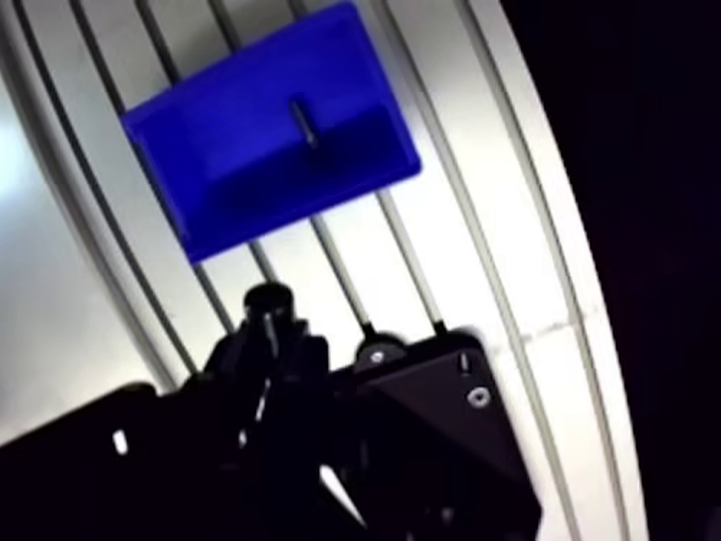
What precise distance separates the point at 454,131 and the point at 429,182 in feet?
0.13

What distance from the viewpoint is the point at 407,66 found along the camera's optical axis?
34.8 centimetres

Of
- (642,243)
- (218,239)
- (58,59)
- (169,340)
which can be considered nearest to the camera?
(218,239)

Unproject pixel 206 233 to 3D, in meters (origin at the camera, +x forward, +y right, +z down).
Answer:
(0.344, -0.099, -0.024)

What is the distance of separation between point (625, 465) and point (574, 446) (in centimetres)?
6.2

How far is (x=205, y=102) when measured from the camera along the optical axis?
35.9 cm

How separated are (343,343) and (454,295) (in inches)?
3.58

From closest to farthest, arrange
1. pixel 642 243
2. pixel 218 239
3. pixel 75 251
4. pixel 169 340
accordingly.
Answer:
pixel 218 239 < pixel 75 251 < pixel 169 340 < pixel 642 243

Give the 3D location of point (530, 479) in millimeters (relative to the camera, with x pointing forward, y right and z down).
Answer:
(450, 151, 186)

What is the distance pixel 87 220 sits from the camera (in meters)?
0.40

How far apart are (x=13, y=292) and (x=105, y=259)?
4.13 inches

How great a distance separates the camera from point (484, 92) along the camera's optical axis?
1.137ft

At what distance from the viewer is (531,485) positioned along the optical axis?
45.2 cm

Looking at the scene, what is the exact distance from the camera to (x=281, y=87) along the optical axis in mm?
352

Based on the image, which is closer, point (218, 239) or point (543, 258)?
point (218, 239)

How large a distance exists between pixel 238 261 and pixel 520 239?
0.671 ft

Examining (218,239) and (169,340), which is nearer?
(218,239)

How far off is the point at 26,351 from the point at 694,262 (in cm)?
146.5

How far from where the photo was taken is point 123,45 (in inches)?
13.85

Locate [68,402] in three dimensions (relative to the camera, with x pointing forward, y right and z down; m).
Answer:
(0.450, -0.272, 0.120)

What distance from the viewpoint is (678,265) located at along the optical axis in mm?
1281

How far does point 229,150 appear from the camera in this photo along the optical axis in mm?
372

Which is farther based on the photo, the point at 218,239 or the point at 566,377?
the point at 566,377
